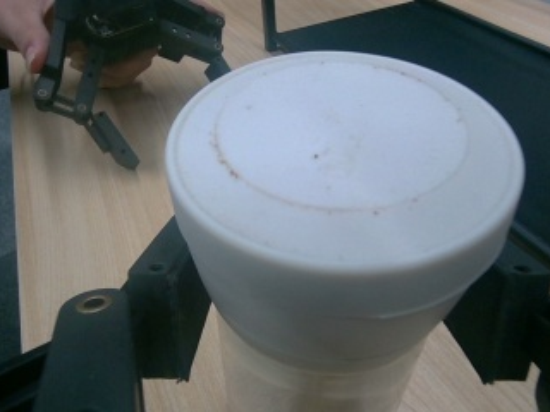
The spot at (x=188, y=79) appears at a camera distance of 38 cm.
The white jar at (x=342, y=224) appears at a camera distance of 5 cm.
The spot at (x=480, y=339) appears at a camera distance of 8 cm.
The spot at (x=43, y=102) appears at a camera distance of 26 cm.
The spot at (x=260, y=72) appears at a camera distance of 8 cm.
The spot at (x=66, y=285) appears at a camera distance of 22 cm.
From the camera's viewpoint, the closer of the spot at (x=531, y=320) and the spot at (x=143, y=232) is the spot at (x=531, y=320).
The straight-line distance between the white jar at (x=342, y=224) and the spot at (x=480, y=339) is 5 cm.
